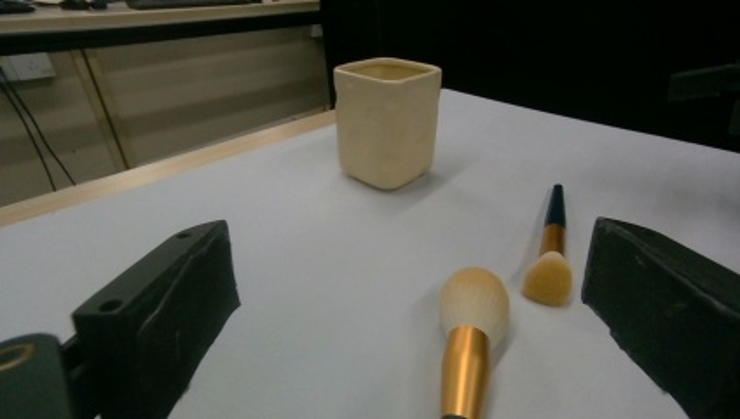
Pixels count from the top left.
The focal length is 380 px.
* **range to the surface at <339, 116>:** 36.3 cm
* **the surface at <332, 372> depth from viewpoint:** 20.9 cm
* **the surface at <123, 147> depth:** 134.9 cm
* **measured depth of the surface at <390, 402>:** 19.4 cm
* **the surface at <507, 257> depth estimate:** 29.3 cm
